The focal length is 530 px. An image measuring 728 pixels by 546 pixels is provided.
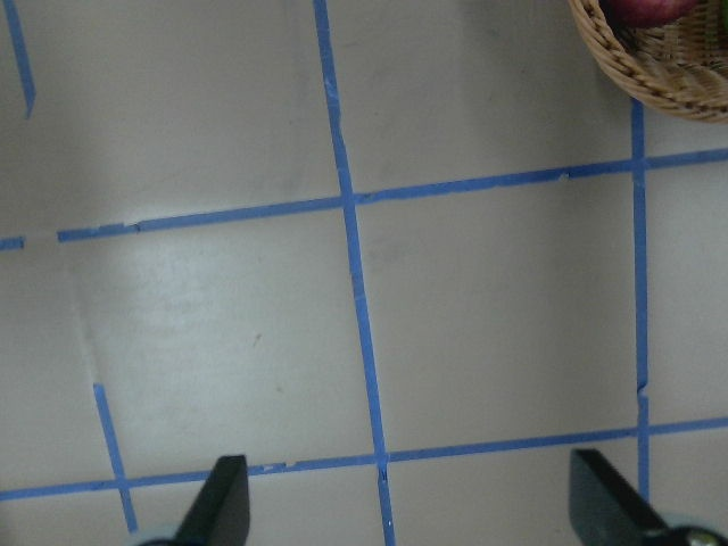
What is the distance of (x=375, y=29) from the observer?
40.7 cm

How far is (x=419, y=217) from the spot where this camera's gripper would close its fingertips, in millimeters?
298

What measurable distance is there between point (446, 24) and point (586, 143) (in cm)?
14.5

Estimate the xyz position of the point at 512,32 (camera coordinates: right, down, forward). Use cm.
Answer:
(11.2, -18.5, 40.6)

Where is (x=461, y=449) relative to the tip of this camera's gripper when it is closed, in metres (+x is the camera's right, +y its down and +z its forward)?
(0.075, 0.103, 0.322)

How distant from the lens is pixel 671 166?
42.4cm

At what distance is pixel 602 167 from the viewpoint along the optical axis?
0.426 m

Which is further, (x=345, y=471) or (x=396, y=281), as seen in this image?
(x=345, y=471)

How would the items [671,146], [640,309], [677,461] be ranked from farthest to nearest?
[677,461]
[640,309]
[671,146]

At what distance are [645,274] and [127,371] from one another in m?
0.456

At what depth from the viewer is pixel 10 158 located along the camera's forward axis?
1.425ft

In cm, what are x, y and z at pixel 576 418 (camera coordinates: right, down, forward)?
(18.8, 13.0, 47.3)

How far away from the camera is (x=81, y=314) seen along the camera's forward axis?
1.515 ft

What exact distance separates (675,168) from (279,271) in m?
0.334

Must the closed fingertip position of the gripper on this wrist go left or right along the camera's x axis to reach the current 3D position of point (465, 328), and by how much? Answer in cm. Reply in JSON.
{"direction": "right", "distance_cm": 7.4}

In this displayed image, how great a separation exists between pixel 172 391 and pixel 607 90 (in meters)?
0.445

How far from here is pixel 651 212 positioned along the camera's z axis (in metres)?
0.433

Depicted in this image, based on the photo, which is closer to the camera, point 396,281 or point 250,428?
point 396,281

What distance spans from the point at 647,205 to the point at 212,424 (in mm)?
421

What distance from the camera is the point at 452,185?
16.98 inches

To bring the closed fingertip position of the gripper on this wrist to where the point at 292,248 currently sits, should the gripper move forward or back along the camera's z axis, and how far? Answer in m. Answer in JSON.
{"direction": "forward", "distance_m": 0.285}

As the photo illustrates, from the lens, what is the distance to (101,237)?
44.7 cm

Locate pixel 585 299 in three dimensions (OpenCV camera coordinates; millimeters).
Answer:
(186, 23, 450)

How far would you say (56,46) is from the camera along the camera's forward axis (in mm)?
415

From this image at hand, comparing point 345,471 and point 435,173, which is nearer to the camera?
point 435,173

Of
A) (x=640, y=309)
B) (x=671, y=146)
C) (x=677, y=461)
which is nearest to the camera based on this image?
(x=671, y=146)

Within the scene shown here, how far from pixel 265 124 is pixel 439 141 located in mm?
140
